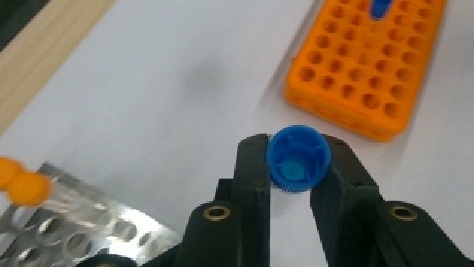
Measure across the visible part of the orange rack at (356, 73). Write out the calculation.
Real size ≈ 12.5 cm
Opposite edges: (316, 19), (429, 58)
Size in pixels = √((429 - 316)² + (58 - 19)²) = 120 px
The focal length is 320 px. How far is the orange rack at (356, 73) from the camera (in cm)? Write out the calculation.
Depth = focal length · real size / size in pixels = 320 · 12.5 / 120 = 33.3 cm
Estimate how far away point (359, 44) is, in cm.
33.7
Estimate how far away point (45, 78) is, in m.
0.390
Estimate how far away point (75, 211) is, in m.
0.239
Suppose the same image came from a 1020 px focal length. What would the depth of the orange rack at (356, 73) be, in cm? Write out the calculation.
Depth = focal length · real size / size in pixels = 1020 · 12.5 / 120 = 106.2 cm
